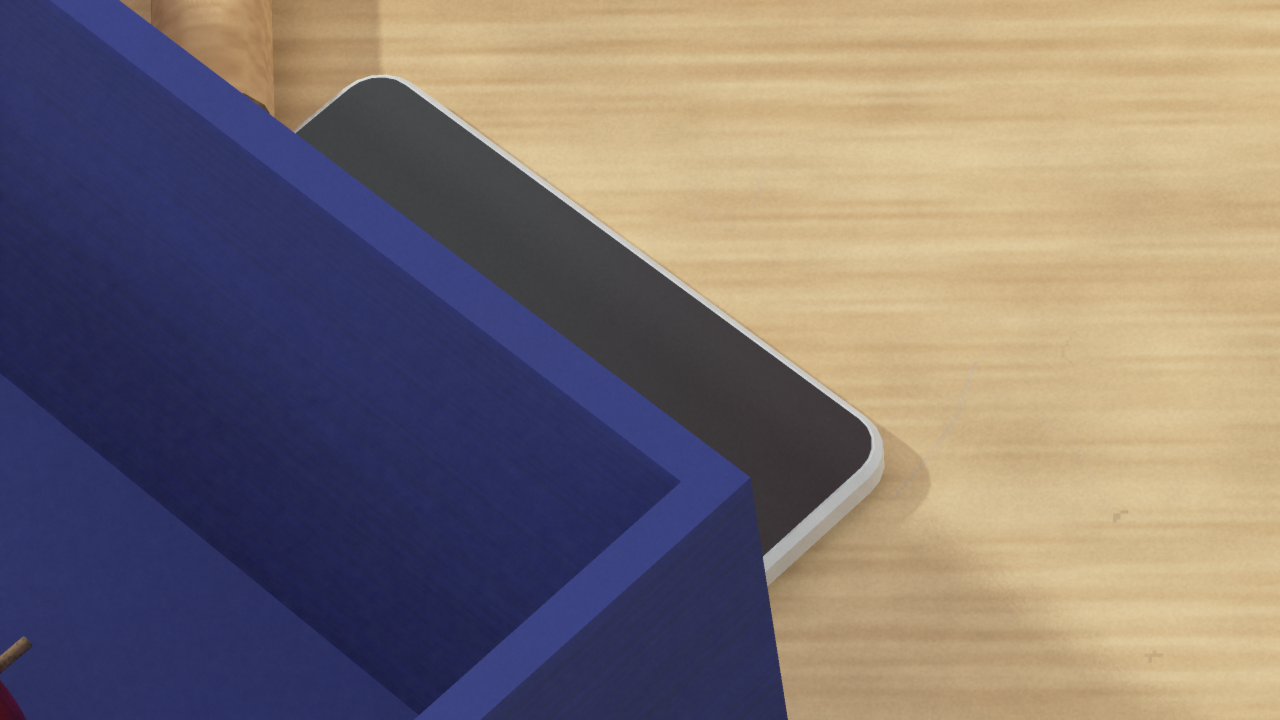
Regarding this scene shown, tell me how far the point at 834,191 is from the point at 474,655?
6.27 inches

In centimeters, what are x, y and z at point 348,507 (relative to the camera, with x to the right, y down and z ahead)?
(-5.3, 2.7, 100.0)

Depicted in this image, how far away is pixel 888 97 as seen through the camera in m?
1.129

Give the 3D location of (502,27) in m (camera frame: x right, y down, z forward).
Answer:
(-0.029, -0.069, 1.150)

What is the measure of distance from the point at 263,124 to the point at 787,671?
18.5 centimetres

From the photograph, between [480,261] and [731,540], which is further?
[480,261]

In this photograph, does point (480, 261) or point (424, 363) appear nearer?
point (424, 363)

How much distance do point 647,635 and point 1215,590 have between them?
0.207 meters

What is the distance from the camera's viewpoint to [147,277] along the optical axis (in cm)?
100.0

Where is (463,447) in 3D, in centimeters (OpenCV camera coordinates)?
(-3.0, 1.5, 93.5)

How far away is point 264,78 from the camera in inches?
44.29

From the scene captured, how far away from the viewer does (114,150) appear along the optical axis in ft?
3.177

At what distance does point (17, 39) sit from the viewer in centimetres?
96.8

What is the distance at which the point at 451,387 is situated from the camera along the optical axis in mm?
920

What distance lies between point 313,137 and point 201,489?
0.327 ft

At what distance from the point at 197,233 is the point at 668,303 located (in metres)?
0.154

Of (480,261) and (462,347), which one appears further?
(480,261)

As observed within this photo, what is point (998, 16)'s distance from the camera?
1138 millimetres

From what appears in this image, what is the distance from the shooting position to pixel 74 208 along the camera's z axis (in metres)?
1.005

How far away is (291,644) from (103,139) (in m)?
0.134

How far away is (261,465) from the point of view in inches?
40.23
